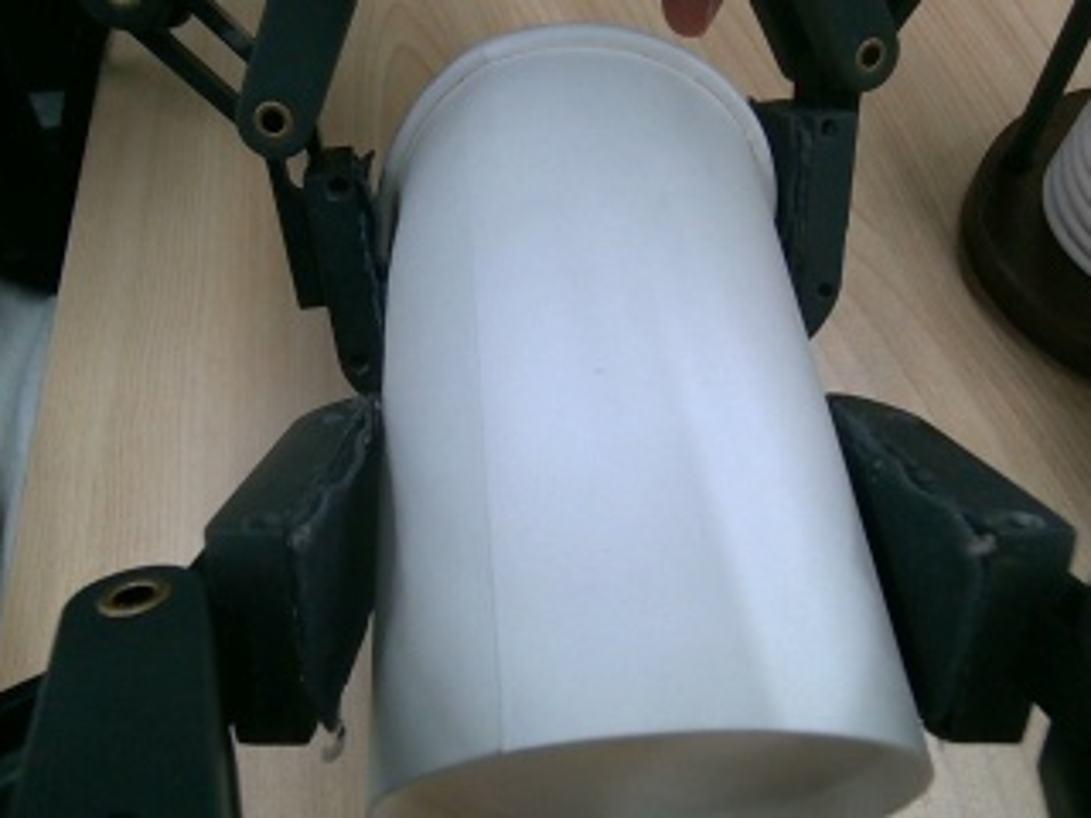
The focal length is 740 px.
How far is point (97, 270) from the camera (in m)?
0.249
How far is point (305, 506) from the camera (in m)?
0.066
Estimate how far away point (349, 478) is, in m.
0.073
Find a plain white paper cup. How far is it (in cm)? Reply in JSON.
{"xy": [639, 669], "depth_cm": 5.7}
